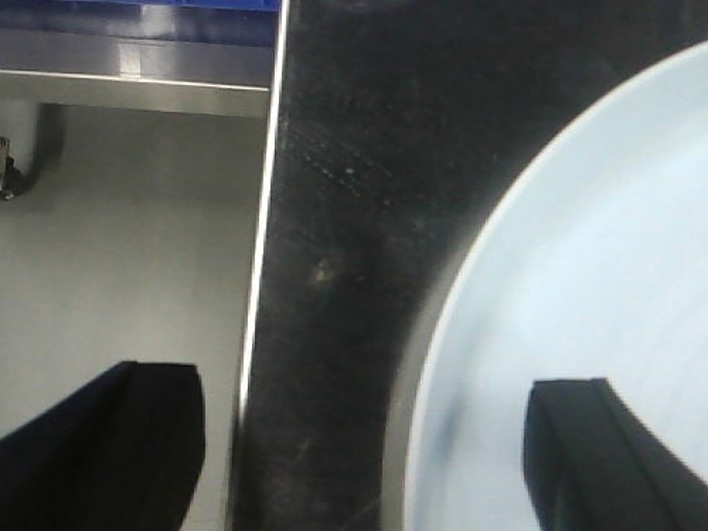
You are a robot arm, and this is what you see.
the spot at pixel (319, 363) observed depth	13.2 cm
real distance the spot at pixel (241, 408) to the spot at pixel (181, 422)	2.6 cm
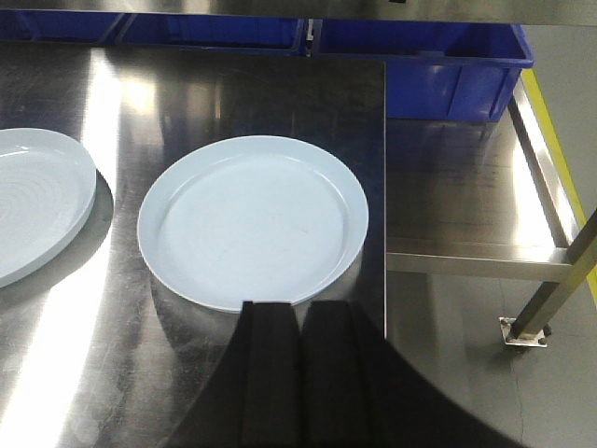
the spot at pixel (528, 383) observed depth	103.8 cm
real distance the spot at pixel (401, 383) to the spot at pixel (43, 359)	30.2 cm
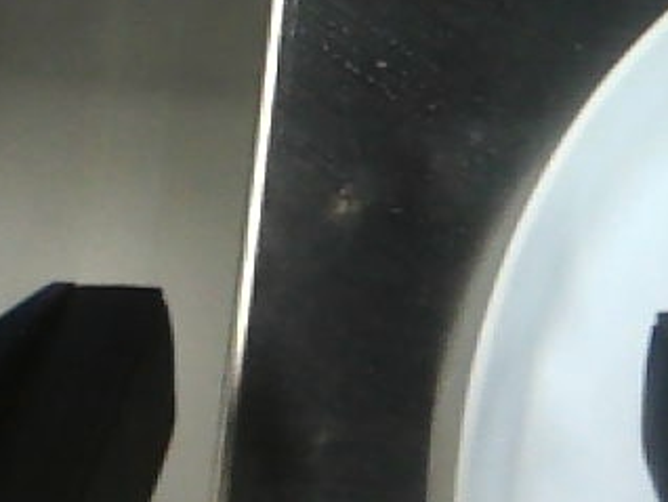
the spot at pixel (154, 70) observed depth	102.8 cm
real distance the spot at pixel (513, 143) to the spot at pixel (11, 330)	7.8 cm
